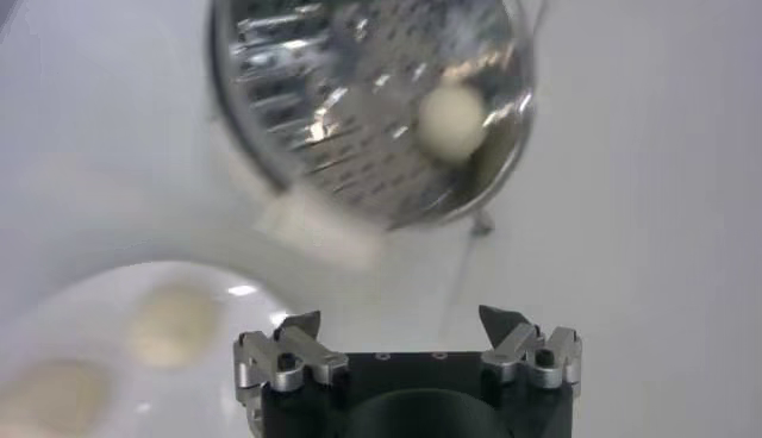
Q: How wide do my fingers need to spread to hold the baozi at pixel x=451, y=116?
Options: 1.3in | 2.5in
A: 2.5in
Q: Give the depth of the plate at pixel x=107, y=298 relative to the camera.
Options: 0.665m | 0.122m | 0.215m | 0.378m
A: 0.378m
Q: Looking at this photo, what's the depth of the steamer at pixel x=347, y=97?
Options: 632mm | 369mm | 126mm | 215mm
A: 369mm
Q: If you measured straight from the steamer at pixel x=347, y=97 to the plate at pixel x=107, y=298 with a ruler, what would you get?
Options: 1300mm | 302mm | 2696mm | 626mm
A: 302mm
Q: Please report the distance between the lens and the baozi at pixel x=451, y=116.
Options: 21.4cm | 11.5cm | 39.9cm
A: 39.9cm
